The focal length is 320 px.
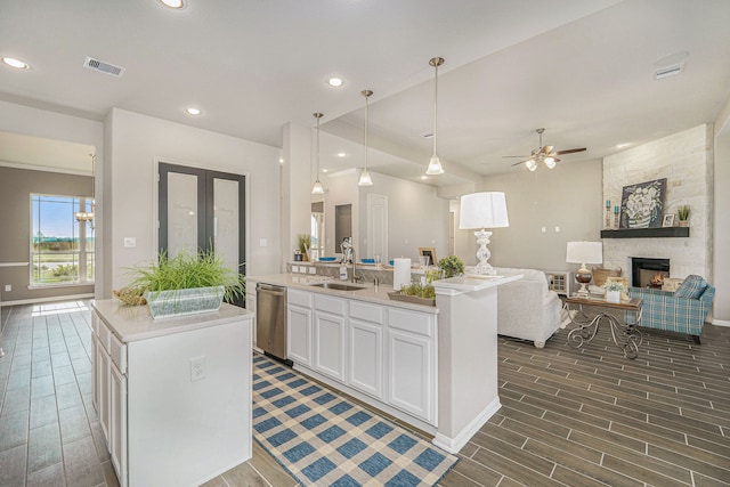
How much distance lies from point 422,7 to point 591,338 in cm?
420

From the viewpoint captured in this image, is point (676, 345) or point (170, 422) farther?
point (676, 345)

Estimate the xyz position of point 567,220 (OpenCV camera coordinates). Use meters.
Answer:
(4.77, -0.54, 7.57)

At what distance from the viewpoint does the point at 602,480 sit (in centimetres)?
173

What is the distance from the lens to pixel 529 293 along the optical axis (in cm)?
388

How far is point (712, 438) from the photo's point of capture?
2.10 metres

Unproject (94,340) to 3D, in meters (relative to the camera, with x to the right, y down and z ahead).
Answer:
(-1.85, 0.66, 2.19)

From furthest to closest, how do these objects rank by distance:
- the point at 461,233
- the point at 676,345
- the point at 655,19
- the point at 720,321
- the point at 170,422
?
1. the point at 461,233
2. the point at 720,321
3. the point at 676,345
4. the point at 655,19
5. the point at 170,422

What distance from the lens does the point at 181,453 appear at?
1.65 meters

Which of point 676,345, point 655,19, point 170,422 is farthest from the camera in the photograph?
point 676,345

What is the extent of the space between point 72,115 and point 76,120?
0.06 m

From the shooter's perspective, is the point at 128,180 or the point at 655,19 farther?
the point at 128,180

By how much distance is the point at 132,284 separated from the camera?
191cm

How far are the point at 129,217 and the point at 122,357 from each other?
10.6 feet

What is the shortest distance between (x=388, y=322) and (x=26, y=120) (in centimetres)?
472

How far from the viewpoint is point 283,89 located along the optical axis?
3.31 metres

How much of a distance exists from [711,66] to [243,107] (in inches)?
196

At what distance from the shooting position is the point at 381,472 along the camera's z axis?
5.86ft

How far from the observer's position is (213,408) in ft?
5.75

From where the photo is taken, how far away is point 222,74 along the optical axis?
3.01 meters

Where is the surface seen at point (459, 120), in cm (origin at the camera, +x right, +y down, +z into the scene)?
(137, -179, 468)

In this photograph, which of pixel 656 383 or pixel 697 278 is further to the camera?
pixel 697 278

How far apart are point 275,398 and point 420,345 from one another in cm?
135
